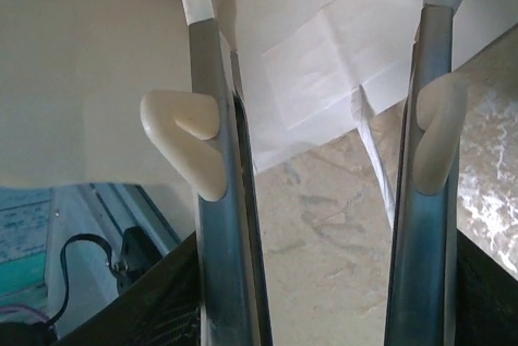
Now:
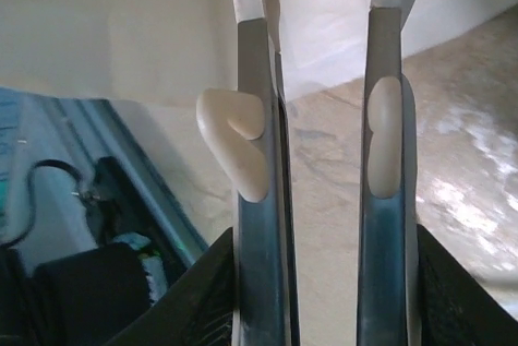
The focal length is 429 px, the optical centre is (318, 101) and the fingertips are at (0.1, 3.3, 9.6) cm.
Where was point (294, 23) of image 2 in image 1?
[285, 87]
